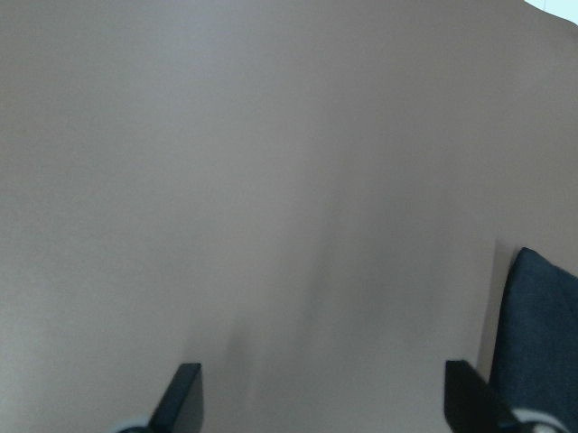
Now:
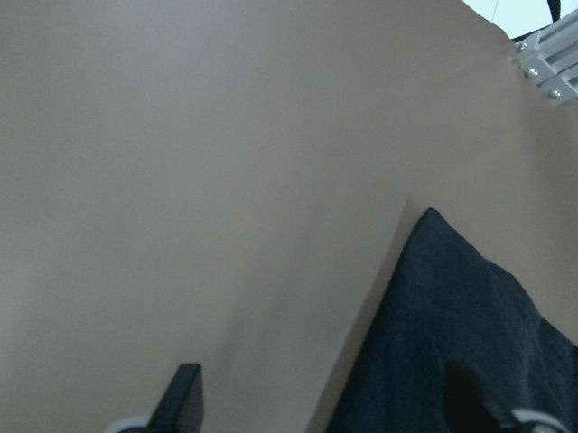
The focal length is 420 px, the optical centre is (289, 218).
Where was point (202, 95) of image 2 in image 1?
[254, 140]
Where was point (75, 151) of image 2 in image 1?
[135, 217]
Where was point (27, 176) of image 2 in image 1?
[91, 251]
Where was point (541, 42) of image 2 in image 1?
out of view
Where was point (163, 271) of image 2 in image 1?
[234, 339]
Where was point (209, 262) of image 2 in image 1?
[279, 324]
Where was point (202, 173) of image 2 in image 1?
[262, 227]
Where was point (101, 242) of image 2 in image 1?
[170, 314]
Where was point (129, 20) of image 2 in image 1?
[173, 66]
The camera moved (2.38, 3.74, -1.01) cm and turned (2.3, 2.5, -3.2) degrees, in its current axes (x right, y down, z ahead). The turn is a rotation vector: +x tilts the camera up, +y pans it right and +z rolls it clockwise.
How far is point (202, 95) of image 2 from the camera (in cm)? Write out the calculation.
In image 1: (254, 140)
Lens distortion: small
Without the rotation = (254, 140) rotated by (-2.3, -2.5, 3.2) degrees = (240, 155)
Parallax in y = 155 - 95 = 60 px
Pixels from centre = 155 - 218 = -63 px
Depth = (focal length * move down - pixels from centre * move ahead) / parallax = (420 * 3.74 - (-63) * (-1.01)) / 60 = (1570.8 - 63.63) / 60 = 1507.17 / 60 = 25.1 cm
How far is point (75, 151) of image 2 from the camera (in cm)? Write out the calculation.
In image 1: (135, 217)
Lens distortion: small
Without the rotation = (135, 217) rotated by (-2.3, -2.5, 3.2) degrees = (114, 225)
Parallax in y = 225 - 151 = 74 px
Pixels from centre = 225 - 218 = 7 px
Depth = (focal length * move down - pixels from centre * move ahead) / parallax = (420 * 3.74 - 7 * (-1.01)) / 74 = (1570.8 - (-7.07)) / 74 = 1577.87 / 74 = 21.3 cm
